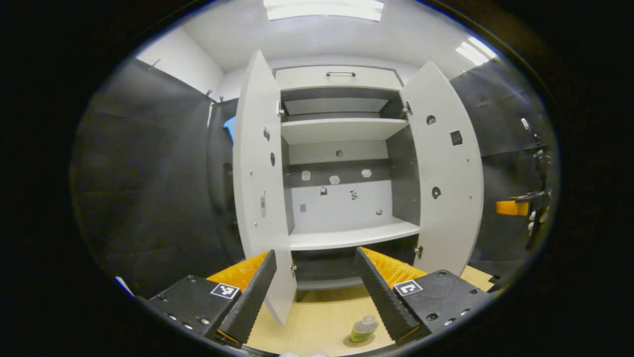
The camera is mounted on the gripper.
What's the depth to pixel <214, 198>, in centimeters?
Depth: 88.7 centimeters.
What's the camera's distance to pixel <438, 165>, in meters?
Close to 0.344 meters.
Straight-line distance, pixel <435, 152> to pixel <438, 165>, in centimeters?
roughly 4.0 centimeters
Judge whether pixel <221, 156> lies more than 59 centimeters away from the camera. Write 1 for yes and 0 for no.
1
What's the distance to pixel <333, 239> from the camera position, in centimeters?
Its depth is about 49.5 centimeters.
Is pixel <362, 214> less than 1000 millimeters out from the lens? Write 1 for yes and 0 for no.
1
